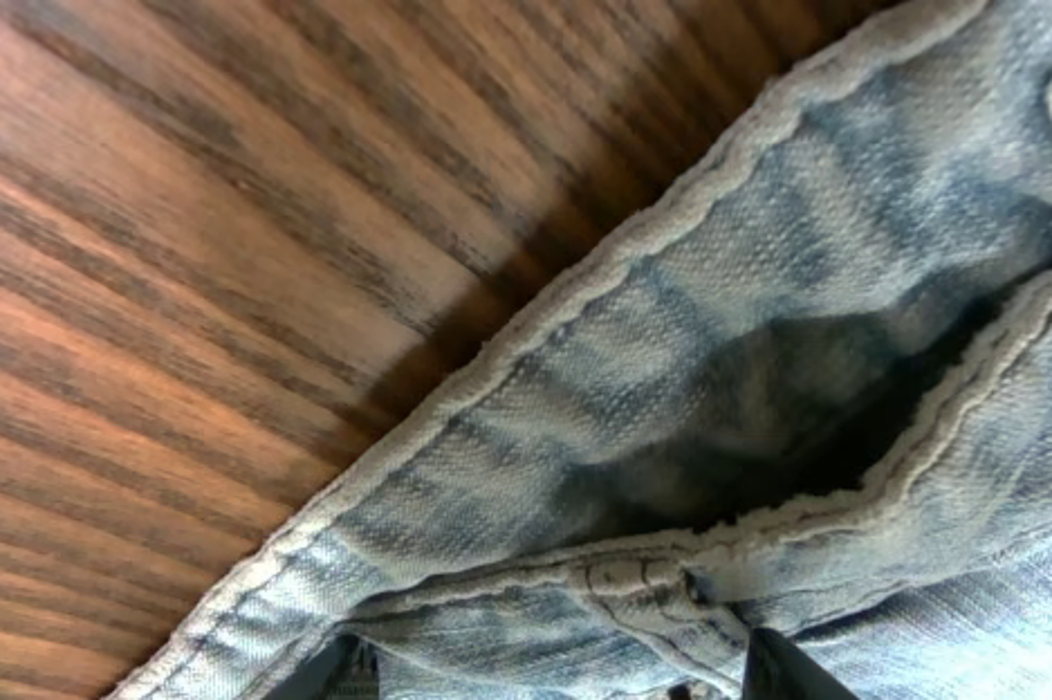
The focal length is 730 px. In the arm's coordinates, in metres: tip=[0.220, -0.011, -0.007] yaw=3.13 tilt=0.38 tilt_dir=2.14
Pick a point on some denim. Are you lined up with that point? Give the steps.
Denim: pixel (855, 380)
Going straight down, the gripper lands at: (553, 644)
Gap right in the picture ≈ 0.035 m
Gap up in the picture ≈ 0.038 m
Picture right, in the arm's axes = (cos(yaw), sin(yaw)) = (cos(3.13), sin(3.13)) = (-1.000, 0.012)
Picture up, in the arm's axes = (-sin(yaw), cos(yaw)) = (-0.012, -1.000)
Move = gap right × picture right + gap up × picture up = 0.035 × (-1.000, 0.012) + 0.038 × (-0.012, -1.000) = (-0.035, -0.038) m
New position = tip + move = (0.220, -0.011) + (-0.035, -0.038) = (0.185, -0.049) m
Length of the move = √((-0.035)² + (-0.038)²) = 0.052 m
Lined up (within 0.02 m)? 0.052 ≥ 0.02, so no
